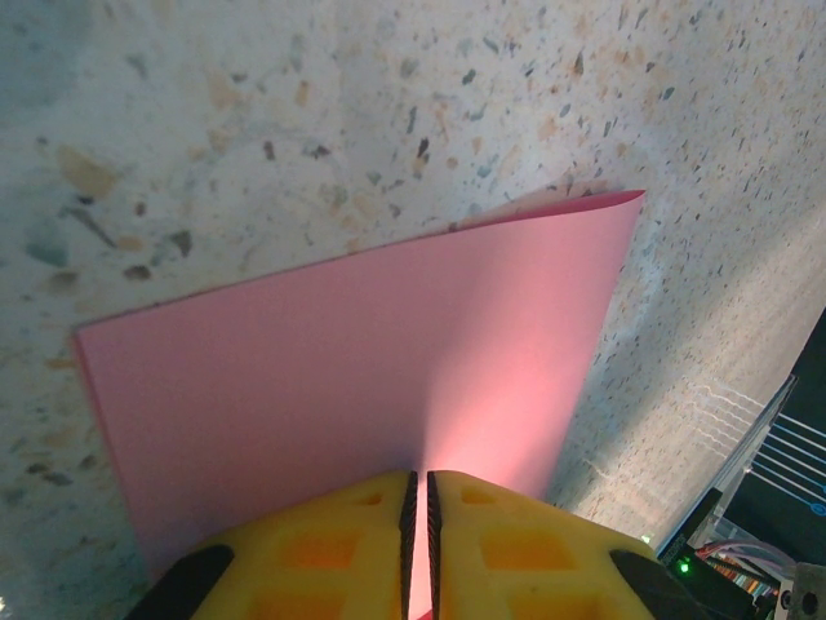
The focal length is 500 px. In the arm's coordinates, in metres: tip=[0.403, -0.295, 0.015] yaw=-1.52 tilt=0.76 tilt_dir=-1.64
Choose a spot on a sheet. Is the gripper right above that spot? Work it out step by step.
Sheet: at (389, 350)
Going straight down, the gripper lands at: (413, 488)
Error right in the picture ≈ -0.004 m
Error up in the picture ≈ 0.034 m
Picture right, in the arm's axes = (cos(yaw), sin(yaw)) = (cos(-1.52), sin(-1.52)) = (0.051, -0.999)
Picture up, in the arm's axes = (-sin(yaw), cos(yaw)) = (0.999, 0.051)
Move = error right × picture right + error up × picture up = -0.004 × (0.051, -0.999) + 0.034 × (0.999, 0.051) = (0.034, 0.006) m
Target = tip + move = (0.403, -0.295) + (0.034, 0.006) = (0.437, -0.289) m
Length of the move = √(0.034² + 0.006²) = 0.035 m
Lined up (within 0.02 m)? 0.035 ≥ 0.02, so no
